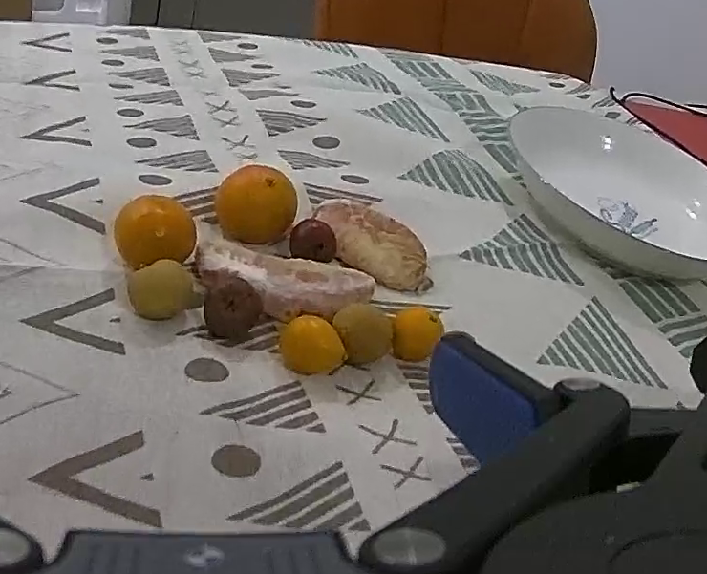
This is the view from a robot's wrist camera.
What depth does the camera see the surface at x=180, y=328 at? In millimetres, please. Maybe 299 millimetres.
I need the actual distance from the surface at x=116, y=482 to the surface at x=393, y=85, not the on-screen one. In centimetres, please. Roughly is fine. That's roughly 44 centimetres.
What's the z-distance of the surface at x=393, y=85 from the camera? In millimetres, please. 582 millimetres.
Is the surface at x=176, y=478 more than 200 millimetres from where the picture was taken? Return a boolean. true
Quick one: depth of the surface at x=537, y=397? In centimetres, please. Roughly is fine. Looks like 11 centimetres.
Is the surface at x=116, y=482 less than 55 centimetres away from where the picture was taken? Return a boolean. true
